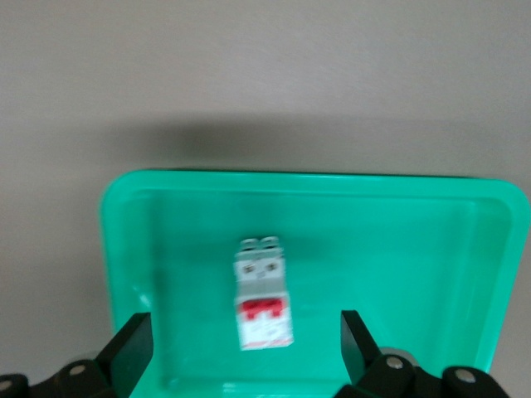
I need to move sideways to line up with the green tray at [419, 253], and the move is 5.8 inches right.
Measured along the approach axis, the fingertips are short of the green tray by 4.8 inches.
